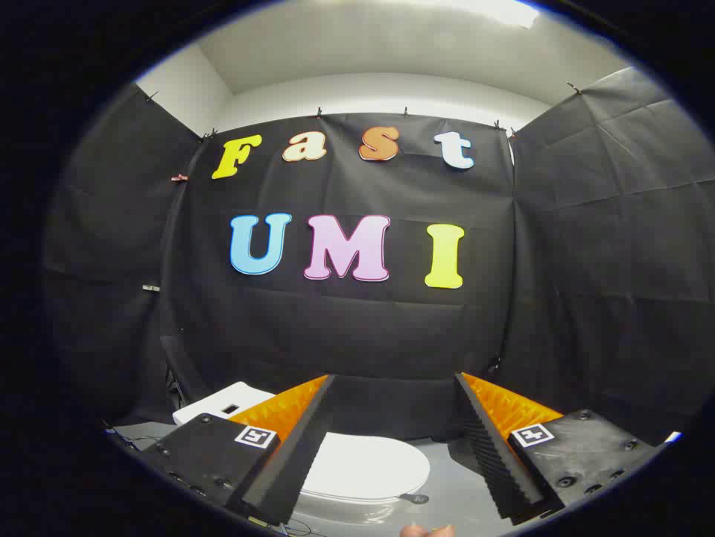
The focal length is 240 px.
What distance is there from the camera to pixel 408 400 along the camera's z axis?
94.6cm

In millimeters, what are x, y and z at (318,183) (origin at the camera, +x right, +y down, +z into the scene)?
(-205, -472, 1094)

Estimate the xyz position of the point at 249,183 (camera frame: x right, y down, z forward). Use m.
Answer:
(-0.612, -0.523, 1.145)

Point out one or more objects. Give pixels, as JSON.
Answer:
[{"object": "toilet lid", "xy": [367, 466]}, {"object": "tank", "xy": [221, 402]}]

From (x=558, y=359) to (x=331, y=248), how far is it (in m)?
1.066

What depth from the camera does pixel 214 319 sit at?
1.086 metres

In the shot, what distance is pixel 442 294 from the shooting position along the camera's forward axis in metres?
0.957

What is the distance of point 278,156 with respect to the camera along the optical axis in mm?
1147

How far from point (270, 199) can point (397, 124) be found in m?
0.805

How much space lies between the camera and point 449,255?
3.167 ft

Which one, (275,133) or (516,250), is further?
(275,133)

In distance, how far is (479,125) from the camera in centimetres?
98.2

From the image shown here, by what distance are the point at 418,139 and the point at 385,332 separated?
108.8 cm

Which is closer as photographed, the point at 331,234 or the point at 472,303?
the point at 472,303

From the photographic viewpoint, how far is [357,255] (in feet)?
3.374

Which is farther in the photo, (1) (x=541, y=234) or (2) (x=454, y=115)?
(2) (x=454, y=115)

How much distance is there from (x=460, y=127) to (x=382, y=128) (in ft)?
1.419

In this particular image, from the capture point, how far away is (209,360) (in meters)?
1.076
